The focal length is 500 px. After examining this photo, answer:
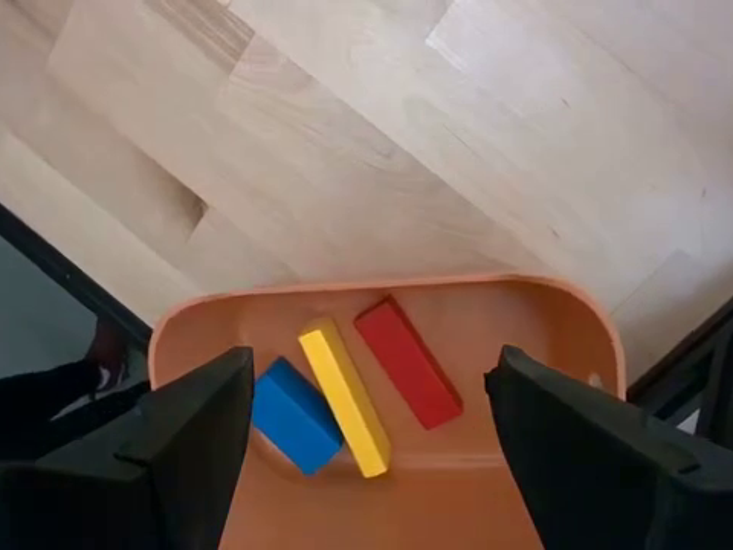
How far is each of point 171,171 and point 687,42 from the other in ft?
0.90

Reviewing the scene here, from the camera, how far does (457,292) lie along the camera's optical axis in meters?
0.28

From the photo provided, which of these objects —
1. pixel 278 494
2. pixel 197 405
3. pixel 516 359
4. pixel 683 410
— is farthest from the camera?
pixel 278 494

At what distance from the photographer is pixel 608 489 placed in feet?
0.23

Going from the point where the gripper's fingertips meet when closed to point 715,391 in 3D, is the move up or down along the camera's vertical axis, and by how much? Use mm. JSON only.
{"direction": "down", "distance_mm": 33}

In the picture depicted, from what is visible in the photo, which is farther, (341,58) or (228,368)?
(341,58)

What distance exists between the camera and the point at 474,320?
28.1 centimetres

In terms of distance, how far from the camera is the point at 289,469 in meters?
0.30

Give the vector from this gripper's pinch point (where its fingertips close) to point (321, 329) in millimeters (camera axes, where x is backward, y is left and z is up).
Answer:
(-160, 27, -10)

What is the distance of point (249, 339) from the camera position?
0.30 meters

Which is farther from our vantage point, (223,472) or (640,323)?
(640,323)

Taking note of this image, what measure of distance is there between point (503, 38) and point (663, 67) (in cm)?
7.6

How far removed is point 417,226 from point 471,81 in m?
0.08

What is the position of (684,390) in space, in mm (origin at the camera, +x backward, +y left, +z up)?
(-258, -159, -58)

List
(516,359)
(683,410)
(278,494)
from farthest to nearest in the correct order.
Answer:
(278,494)
(683,410)
(516,359)

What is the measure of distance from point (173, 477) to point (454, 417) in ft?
0.83

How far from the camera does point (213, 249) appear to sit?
11.65 inches

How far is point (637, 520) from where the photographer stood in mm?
65

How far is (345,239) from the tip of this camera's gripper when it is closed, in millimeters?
179

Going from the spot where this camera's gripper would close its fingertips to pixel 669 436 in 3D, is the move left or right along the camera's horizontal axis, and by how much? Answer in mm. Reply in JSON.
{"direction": "right", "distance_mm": 39}

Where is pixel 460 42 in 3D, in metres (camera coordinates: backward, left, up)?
(-0.252, -0.047, 0.117)

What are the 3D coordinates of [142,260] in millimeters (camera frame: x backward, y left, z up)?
(-304, 143, 9)

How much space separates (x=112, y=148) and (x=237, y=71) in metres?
0.09

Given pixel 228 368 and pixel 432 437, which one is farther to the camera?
pixel 432 437

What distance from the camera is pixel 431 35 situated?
253 mm

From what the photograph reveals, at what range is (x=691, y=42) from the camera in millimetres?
240

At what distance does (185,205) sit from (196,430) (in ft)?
0.82
